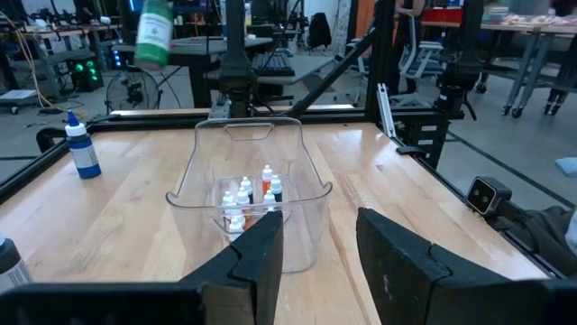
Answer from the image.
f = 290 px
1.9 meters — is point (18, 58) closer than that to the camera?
no
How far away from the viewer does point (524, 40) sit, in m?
It's roughly 3.517 meters from the lens.
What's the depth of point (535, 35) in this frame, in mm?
The depth is 3017 millimeters.
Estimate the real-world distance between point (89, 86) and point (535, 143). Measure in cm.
My estimate is 512.6 centimeters.
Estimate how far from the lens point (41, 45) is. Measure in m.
I'd estimate 3.476 meters.
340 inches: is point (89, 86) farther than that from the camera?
no
